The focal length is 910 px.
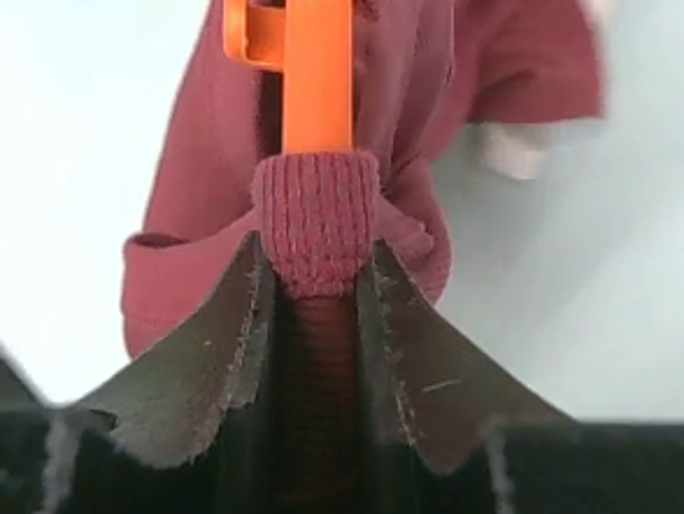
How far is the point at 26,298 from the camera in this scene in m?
0.447

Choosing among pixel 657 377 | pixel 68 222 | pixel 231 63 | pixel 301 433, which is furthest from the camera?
pixel 68 222

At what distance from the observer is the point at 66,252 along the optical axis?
1.472ft

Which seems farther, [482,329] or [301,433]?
[482,329]

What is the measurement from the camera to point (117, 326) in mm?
437

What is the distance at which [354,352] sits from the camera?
0.396 ft

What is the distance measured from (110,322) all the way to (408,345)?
0.360 m

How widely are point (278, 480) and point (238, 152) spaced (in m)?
0.067

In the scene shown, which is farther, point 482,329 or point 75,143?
point 75,143

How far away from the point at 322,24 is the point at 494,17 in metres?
0.290

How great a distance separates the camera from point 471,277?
41.9cm

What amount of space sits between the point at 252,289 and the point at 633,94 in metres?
0.354

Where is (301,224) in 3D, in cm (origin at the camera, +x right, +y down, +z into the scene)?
(-0.6, -0.5, 12.3)

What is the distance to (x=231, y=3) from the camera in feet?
0.451

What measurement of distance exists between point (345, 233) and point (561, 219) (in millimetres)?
312

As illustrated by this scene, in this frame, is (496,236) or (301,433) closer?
(301,433)

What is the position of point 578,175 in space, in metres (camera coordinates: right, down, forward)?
(0.109, -0.038, 0.422)

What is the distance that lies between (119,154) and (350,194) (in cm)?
35.4

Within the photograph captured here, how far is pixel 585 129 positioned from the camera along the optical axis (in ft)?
1.397

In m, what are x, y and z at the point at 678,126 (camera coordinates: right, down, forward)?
(0.156, -0.061, 0.421)

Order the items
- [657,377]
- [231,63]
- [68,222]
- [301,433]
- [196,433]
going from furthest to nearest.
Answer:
[68,222] > [657,377] > [231,63] > [301,433] > [196,433]

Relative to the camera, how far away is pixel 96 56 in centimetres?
47.1

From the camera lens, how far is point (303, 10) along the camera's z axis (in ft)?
0.423
